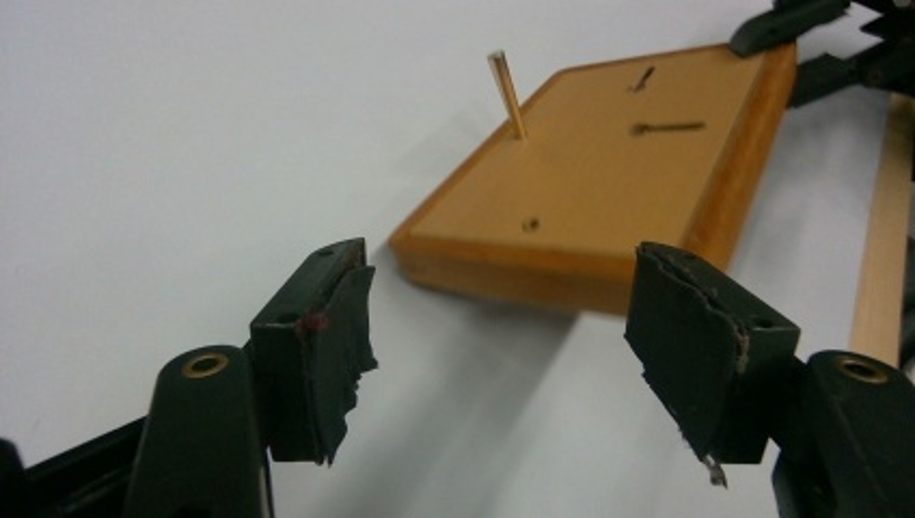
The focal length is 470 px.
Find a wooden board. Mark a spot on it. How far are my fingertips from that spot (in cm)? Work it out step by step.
Where the fingertips would meet: pixel (497, 290), depth ≈ 11.4 cm
Wooden board: pixel (525, 232), depth ≈ 16.4 cm
Forward = object depth - fingertip depth = 16.4 - 11.4 = 5.0 cm
Right of the fingertips ≈ 1.4 cm
Down from the fingertips ≈ -1.7 cm
Straight-line distance = √(forward² + right² + down²) = √(5.0² + 1.4² + (-1.7)²) = 5.5 cm
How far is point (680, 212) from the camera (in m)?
0.145
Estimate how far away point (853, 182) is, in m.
0.289
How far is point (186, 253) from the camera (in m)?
0.194
